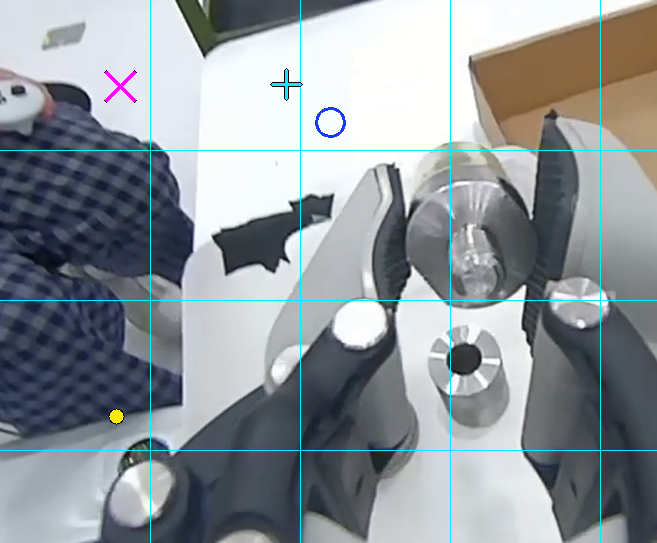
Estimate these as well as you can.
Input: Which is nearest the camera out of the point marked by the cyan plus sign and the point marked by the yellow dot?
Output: The point marked by the cyan plus sign
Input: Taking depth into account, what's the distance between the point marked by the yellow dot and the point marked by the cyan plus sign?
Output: ~41.3 centimetres
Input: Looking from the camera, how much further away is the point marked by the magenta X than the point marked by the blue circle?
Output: ~123.9 centimetres
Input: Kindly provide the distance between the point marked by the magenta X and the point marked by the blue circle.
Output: ~141.7 centimetres
